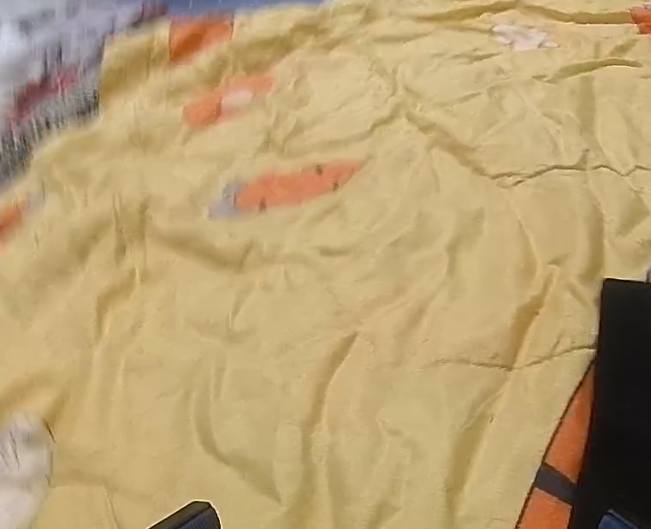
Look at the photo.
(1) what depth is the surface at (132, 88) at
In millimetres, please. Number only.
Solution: 653
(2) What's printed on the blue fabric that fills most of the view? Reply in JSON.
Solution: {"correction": "the fabric is yellow, not blue", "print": "orange and pale shapes"}
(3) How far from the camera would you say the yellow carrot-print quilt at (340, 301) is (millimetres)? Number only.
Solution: 288
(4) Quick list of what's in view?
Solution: wrinkled printed cloth, flat black object, dark gripper tips, patterned material at top left
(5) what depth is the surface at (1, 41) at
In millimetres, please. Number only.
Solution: 947
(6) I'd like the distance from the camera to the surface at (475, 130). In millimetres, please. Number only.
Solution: 395
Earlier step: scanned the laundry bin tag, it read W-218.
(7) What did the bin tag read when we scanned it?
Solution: The laundry bin tag read W-218.
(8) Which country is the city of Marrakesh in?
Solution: Marrakesh is in Morocco.
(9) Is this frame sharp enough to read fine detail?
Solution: No, it's soft and blurry, especially toward the top left.
